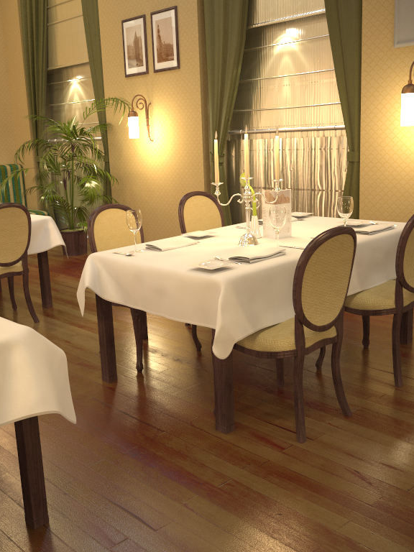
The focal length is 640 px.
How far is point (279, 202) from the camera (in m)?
3.618
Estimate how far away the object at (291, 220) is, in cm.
423.3
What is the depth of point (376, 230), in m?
3.713
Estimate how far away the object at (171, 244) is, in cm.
360.2
